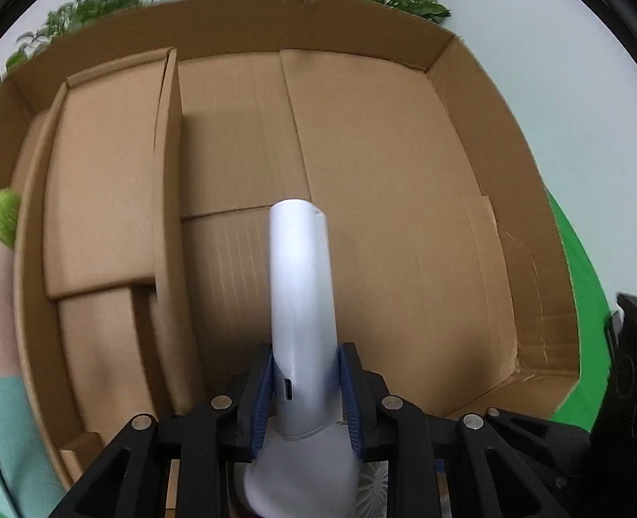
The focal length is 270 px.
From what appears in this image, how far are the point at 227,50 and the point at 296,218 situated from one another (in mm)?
195

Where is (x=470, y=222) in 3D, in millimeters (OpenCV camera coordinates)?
(125, -32, 198)

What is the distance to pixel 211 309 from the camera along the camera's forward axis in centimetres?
13.8

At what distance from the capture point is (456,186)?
0.20 metres

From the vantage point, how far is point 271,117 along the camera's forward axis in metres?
0.18

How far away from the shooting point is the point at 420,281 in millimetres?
173

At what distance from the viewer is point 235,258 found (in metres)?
0.15

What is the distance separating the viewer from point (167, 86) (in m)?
0.10

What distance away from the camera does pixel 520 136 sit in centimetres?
16.0

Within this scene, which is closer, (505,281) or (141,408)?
(141,408)

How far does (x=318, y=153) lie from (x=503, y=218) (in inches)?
6.52

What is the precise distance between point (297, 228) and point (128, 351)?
93 mm

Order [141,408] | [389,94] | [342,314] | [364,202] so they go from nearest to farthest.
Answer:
[141,408] < [342,314] < [364,202] < [389,94]

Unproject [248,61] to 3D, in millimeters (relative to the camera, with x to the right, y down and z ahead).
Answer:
(-58, -174, 186)

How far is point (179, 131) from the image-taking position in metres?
0.15

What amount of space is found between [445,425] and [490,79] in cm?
26.6

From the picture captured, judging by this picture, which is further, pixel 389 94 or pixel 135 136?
pixel 389 94
